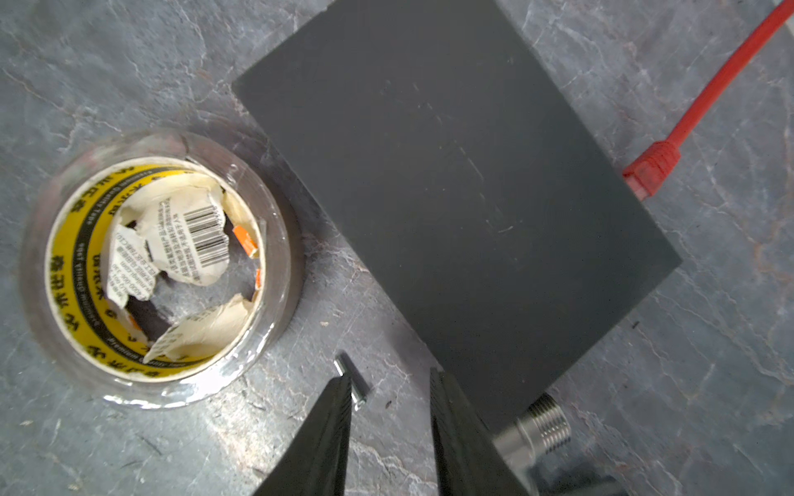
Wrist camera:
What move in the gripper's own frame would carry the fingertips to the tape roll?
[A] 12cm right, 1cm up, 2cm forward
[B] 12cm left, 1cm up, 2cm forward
[B]
